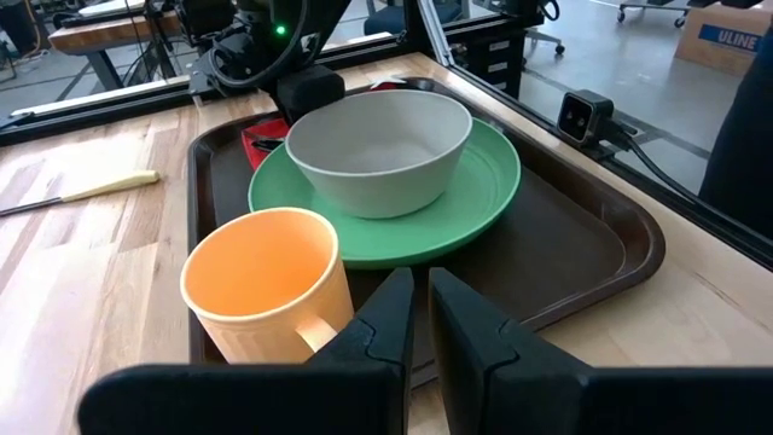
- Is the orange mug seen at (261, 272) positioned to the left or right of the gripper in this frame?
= left
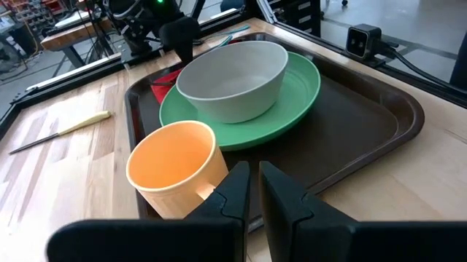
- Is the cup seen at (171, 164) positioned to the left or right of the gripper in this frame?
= left
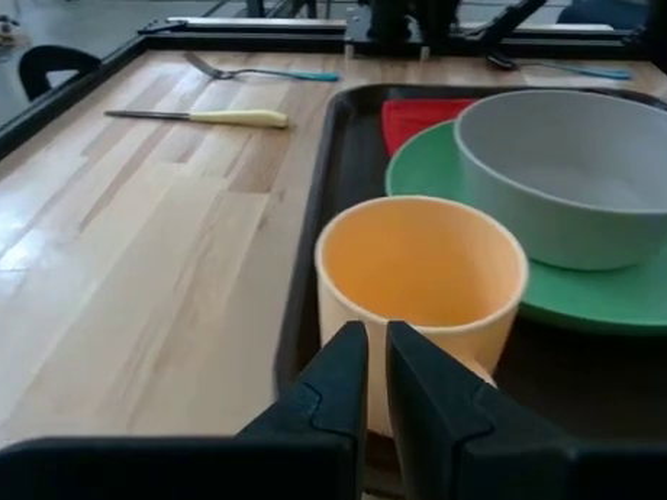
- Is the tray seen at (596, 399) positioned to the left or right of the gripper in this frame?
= right
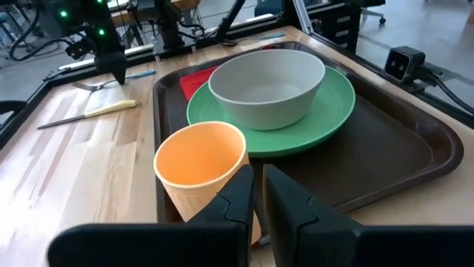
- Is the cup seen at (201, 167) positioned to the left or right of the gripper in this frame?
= left
